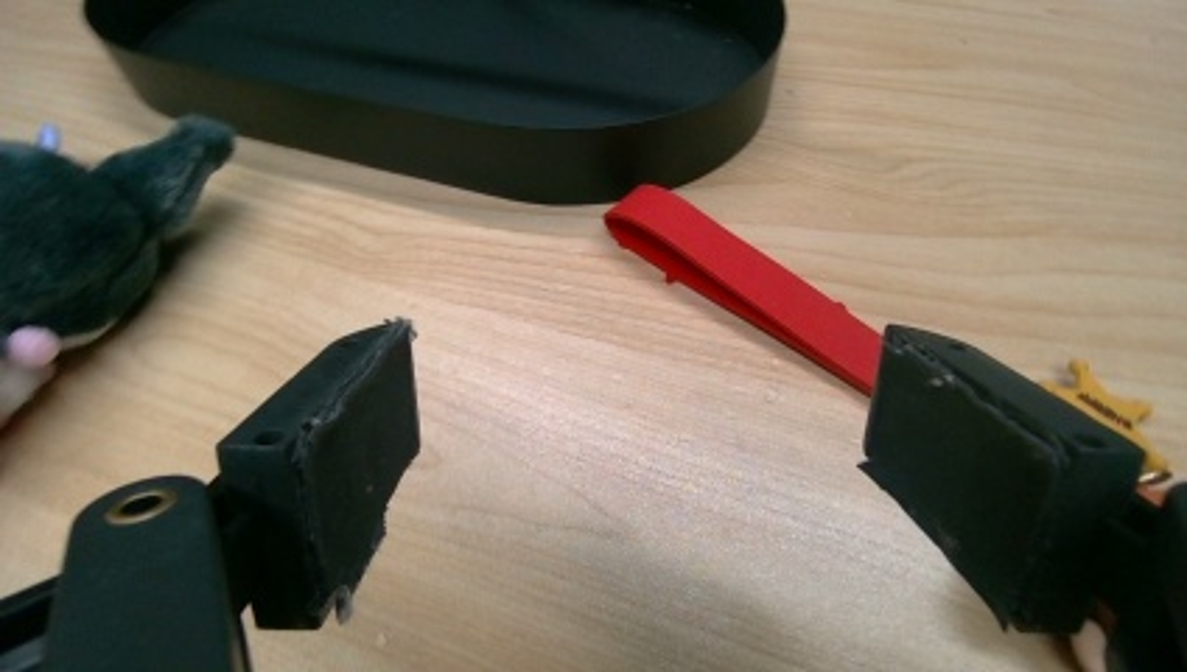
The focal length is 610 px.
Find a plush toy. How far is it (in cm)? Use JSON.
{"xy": [85, 253], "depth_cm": 15.8}
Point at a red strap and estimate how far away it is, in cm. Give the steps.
Location: (748, 281)
Edges: (731, 312), (769, 256)
Size in pixels = sqrt((769 - 731)**2 + (312 - 256)**2) = 68 px
True size ~ 1.9 cm
Depth = focal length * true size / size in pixels = 610 * 1.9 / 68 = 17.0 cm
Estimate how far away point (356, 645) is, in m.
0.125
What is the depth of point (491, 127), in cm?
18.7
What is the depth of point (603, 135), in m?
0.183
